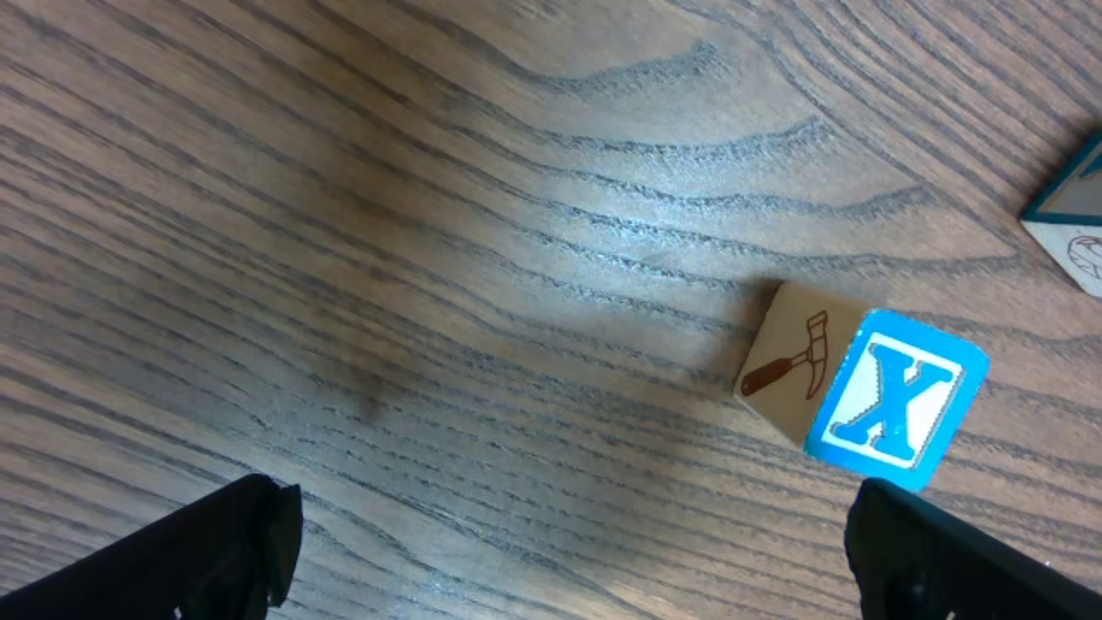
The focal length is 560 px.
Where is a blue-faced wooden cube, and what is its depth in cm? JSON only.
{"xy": [863, 379], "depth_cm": 10.5}
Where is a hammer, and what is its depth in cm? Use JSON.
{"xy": [813, 355], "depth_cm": 11.1}
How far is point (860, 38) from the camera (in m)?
0.122
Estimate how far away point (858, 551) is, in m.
0.089
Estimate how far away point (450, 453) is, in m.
0.129
